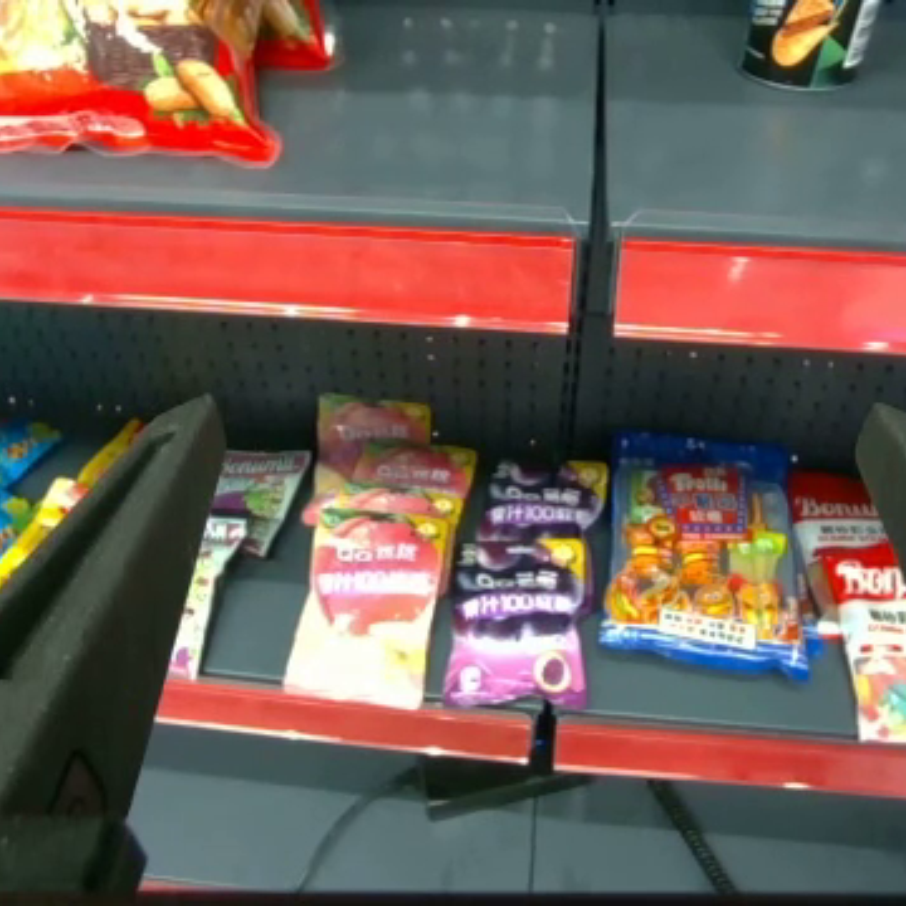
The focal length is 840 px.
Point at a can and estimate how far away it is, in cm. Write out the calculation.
Position in the image: (824, 61)
Endpoints: (746, 45), (864, 45)
Apparent size = 864 - 746 = 118 px
Physical size: about 6.0 cm
Distance from the camera = focal length * physical size / apparent size = 840 * 6.0 / 118 = 42.7 cm
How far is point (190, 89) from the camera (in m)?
0.38
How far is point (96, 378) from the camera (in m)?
0.83
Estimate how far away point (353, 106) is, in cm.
43.7
